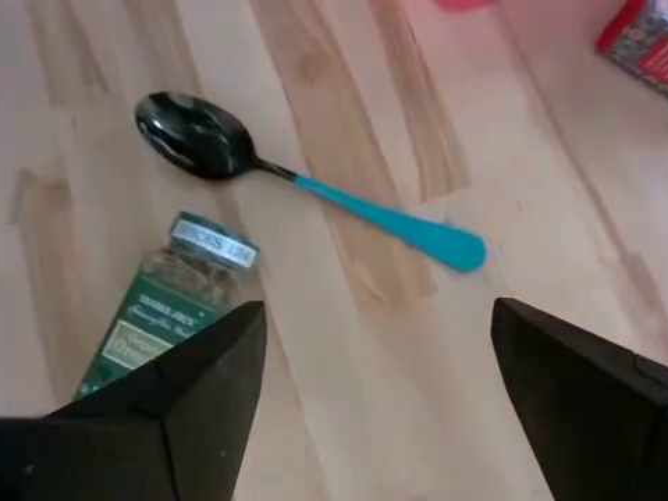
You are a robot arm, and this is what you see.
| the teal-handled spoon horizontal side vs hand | Left |
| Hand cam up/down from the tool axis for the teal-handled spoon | Up |
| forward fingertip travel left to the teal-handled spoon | 0.15 m |
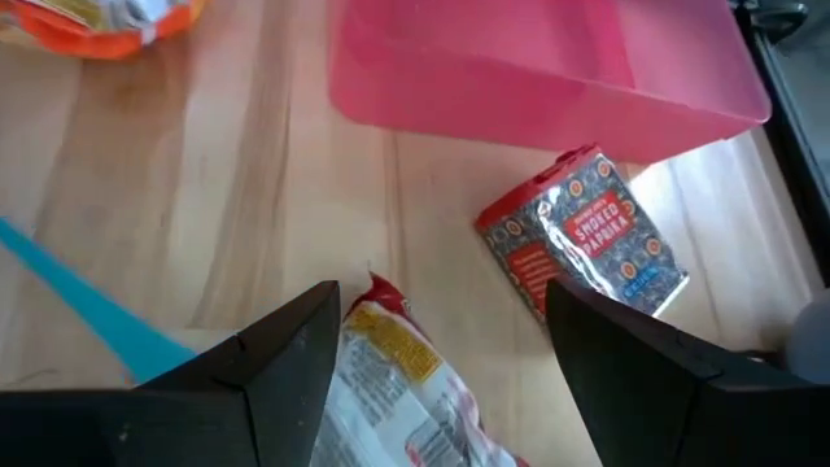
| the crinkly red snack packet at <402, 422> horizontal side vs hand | Left |
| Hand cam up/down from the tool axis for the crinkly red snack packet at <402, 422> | Down |
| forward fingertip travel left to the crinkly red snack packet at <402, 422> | 0.01 m |
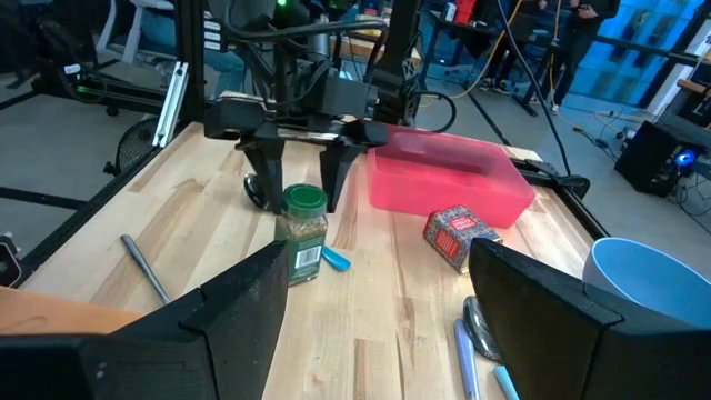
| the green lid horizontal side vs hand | Left |
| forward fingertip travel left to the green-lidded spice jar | 0.22 m |
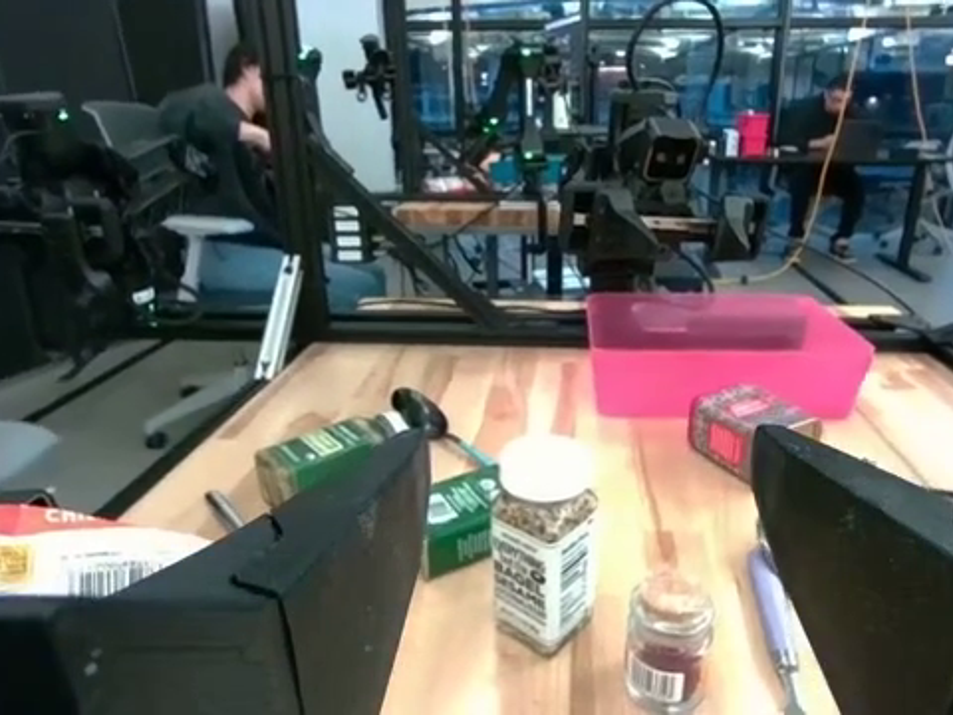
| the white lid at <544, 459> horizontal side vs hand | Left |
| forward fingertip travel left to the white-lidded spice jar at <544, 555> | 0.16 m |
